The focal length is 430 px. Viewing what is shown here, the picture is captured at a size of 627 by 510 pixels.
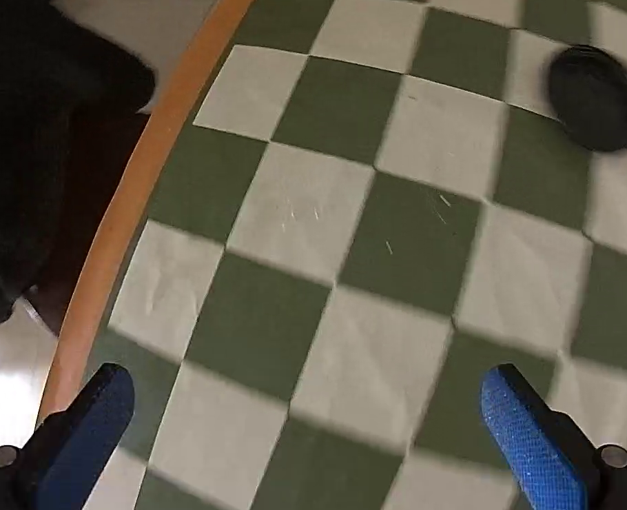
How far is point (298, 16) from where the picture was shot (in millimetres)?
294

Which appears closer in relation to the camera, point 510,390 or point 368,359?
point 510,390

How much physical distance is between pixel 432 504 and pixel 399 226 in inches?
6.39

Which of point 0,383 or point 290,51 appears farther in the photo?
point 0,383

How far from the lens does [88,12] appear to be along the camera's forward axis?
1.396m

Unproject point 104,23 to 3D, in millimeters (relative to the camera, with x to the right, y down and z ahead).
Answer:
(-835, -925, 1354)

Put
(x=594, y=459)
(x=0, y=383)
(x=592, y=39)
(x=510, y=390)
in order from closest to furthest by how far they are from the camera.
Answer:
1. (x=594, y=459)
2. (x=510, y=390)
3. (x=592, y=39)
4. (x=0, y=383)

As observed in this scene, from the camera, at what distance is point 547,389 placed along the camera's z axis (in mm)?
206

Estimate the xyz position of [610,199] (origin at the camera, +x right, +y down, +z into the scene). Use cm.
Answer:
(19.4, -3.5, 22.5)

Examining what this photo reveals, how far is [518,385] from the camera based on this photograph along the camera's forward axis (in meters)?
0.094

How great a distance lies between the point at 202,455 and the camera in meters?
0.225

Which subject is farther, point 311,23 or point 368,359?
point 311,23

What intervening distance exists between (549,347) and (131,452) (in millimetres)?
262

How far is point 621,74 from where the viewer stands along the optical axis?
0.768ft

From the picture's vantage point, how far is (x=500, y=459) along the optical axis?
0.201 m

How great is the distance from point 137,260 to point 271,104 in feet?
0.455

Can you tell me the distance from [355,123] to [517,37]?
151 mm

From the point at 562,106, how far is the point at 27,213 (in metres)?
0.752

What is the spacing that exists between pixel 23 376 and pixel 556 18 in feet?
4.800

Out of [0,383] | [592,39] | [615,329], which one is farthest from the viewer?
[0,383]

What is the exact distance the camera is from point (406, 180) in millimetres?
248

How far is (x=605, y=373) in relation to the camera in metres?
0.201

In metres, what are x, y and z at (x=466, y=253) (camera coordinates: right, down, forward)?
(0.088, 0.000, 0.232)
